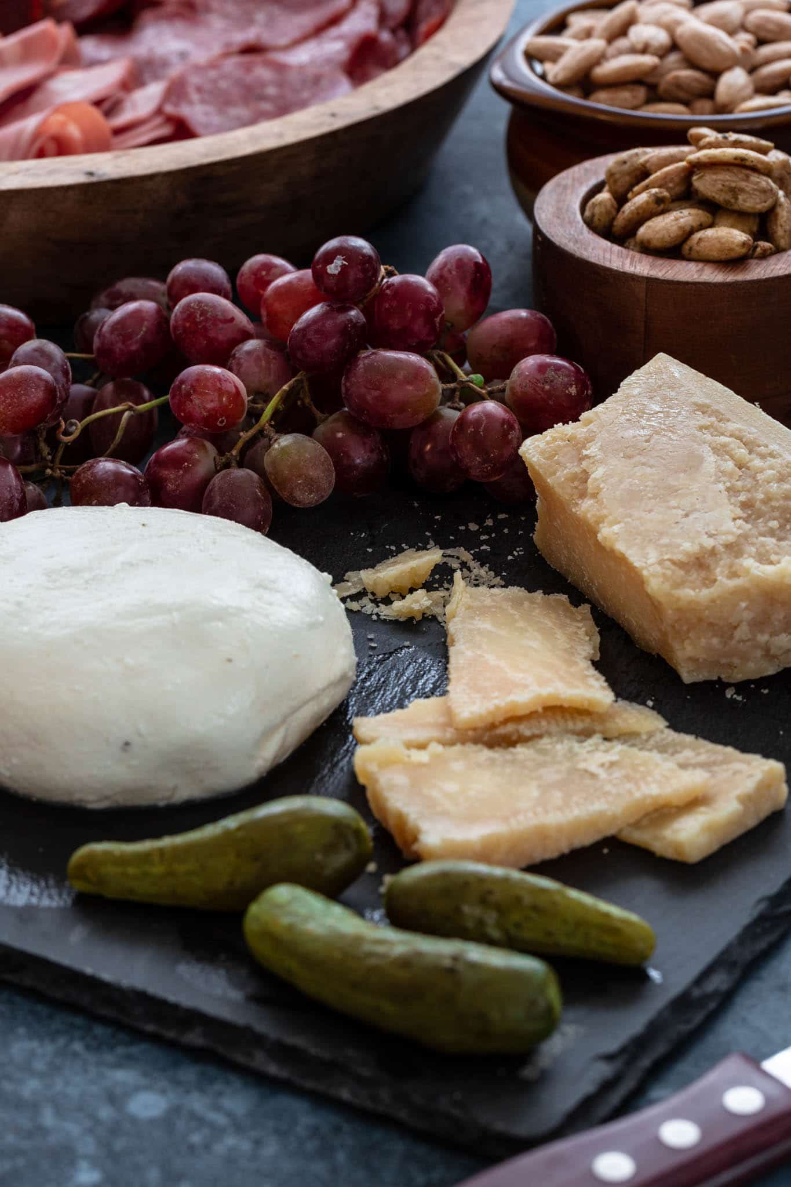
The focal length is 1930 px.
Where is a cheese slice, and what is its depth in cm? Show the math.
Pixel: (516, 797)
Edges: (369, 801), (706, 785)
Apparent span = sqrt((706 - 369)^2 + (801 - 785)^2) = 337 px
Actual span ≈ 6.8 cm
Depth = focal length * actual span / apparent span = 1930 * 6.8 / 337 = 38.9 cm
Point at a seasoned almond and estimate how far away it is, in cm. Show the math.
Pixel: (732, 159)
Edges: (692, 156), (771, 163)
Apparent span = sqrt((771 - 692)^2 + (163 - 156)^2) = 79 px
Actual span ≈ 2.0 cm
Depth = focal length * actual span / apparent span = 1930 * 2.0 / 79 = 48.9 cm
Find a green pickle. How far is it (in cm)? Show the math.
Pixel: (403, 975)
Edges: (244, 922), (555, 1025)
Apparent span = sqrt((555 - 244)^2 + (1025 - 922)^2) = 328 px
Actual span ≈ 5.9 cm
Depth = focal length * actual span / apparent span = 1930 * 5.9 / 328 = 34.7 cm
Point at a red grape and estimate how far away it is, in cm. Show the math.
Pixel: (390, 388)
Edges: (343, 383), (441, 394)
Apparent span = sqrt((441 - 343)^2 + (394 - 383)^2) = 99 px
Actual span ≈ 2.4 cm
Depth = focal length * actual span / apparent span = 1930 * 2.4 / 99 = 46.8 cm
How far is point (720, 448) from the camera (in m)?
0.452
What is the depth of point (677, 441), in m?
0.451
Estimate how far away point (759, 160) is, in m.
0.495
